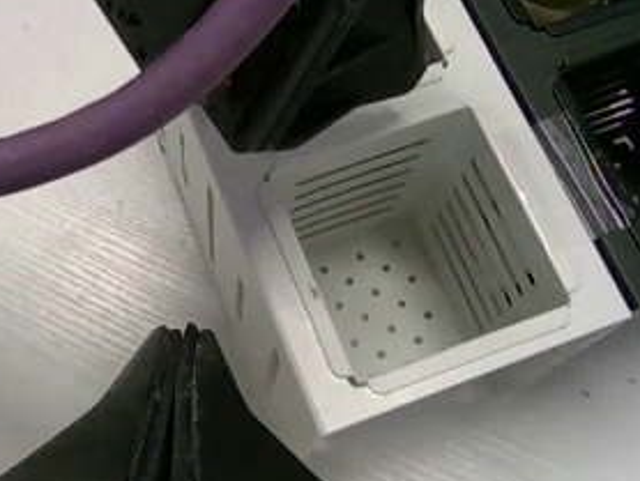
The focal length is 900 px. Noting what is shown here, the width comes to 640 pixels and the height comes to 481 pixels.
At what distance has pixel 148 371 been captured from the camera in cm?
12.0

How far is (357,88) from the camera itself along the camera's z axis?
259mm

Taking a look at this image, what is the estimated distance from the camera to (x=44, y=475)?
8.4cm

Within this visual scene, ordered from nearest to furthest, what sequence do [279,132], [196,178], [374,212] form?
[279,132]
[196,178]
[374,212]

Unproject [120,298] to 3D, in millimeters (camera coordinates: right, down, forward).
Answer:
(-93, 27, 412)

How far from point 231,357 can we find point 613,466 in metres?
0.174

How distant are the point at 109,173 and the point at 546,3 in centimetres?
21.2

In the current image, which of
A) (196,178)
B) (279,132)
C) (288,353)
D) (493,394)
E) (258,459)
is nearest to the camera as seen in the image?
(258,459)

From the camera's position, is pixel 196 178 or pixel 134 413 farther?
pixel 196 178

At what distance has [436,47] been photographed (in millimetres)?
322

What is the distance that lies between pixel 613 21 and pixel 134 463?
289mm

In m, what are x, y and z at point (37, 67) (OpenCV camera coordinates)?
(-0.144, -0.088, 0.449)

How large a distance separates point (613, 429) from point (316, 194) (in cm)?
18.3

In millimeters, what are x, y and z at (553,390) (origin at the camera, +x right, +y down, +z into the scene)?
(104, 67, 417)

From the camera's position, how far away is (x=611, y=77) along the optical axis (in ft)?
1.152

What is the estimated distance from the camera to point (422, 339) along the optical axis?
393 millimetres

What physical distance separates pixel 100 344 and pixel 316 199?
133mm

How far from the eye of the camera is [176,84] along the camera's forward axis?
0.437 feet

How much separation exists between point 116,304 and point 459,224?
16.1cm

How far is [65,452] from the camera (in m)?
0.091

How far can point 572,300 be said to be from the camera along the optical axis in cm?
29.4

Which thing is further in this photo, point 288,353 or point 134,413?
point 288,353

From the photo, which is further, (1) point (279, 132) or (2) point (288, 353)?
(2) point (288, 353)
